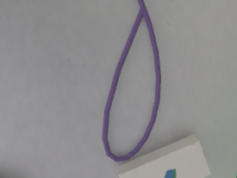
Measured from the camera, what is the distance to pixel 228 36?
0.853 feet

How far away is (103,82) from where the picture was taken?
268 mm

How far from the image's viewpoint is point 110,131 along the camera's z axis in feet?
0.898

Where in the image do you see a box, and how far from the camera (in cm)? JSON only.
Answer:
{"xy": [155, 165], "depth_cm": 25.4}

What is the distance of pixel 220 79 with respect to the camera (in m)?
0.266

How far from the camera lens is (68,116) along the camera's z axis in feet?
0.892

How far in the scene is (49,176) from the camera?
0.280 meters

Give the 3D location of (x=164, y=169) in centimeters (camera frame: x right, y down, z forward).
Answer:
(4.4, 7.7, 25.4)

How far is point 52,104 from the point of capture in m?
0.271

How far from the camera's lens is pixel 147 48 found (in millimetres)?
263
